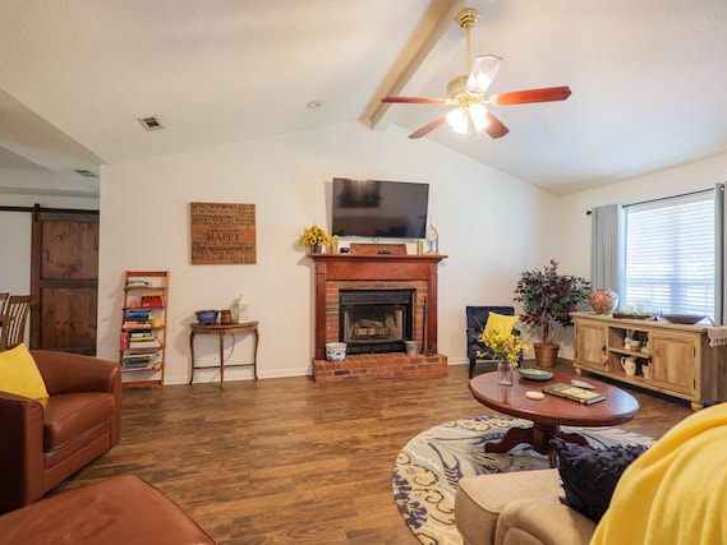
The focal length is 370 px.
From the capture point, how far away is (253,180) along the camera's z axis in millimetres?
4517

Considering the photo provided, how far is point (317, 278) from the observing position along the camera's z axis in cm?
456

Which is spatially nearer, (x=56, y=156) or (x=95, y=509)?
(x=95, y=509)

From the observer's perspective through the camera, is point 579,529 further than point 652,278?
No

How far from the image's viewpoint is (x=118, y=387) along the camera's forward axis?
8.75ft

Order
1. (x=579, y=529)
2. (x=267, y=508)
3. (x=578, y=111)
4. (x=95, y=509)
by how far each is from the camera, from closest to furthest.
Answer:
(x=579, y=529) < (x=95, y=509) < (x=267, y=508) < (x=578, y=111)

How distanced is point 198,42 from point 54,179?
4.54 meters

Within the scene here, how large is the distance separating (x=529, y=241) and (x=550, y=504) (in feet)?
16.1

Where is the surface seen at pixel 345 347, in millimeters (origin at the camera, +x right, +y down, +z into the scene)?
(-206, 898, 4460)

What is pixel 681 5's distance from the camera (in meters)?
2.22

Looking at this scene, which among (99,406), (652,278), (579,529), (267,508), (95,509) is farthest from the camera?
(652,278)

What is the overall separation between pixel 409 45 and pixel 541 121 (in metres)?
1.71

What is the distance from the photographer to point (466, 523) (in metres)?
1.27

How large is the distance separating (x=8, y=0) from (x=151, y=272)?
2.74m

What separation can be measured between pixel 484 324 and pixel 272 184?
10.5ft

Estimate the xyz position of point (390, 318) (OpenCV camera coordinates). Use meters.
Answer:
(0.37, 0.62, 5.04)

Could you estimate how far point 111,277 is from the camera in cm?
422

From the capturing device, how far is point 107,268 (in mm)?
4213

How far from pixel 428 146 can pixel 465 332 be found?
2.61 meters

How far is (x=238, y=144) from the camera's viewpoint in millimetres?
4488

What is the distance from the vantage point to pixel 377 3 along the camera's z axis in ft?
8.02

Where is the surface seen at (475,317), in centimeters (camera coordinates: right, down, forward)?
(147, 58, 482)
